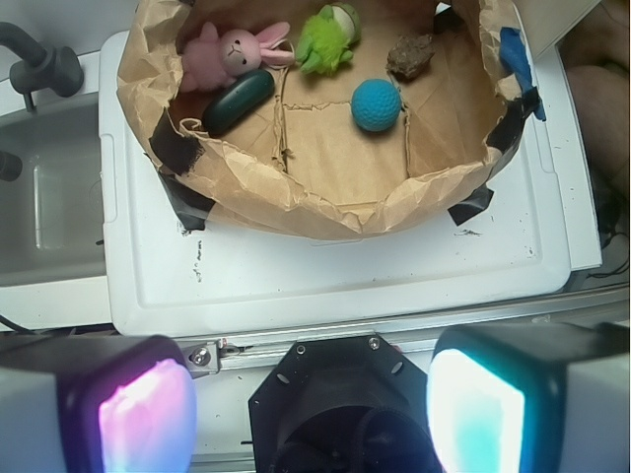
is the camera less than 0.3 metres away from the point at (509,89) Yes
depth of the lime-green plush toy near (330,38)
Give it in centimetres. The lime-green plush toy near (330,38) sits about 25.6 centimetres away.
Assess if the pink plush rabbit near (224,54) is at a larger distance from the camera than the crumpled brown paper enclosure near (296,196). Yes
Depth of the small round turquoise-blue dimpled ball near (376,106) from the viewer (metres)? I'd say 0.243 metres.
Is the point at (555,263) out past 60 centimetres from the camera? No
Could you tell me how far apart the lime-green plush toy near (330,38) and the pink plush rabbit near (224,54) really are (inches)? It comes to 3.4 inches.
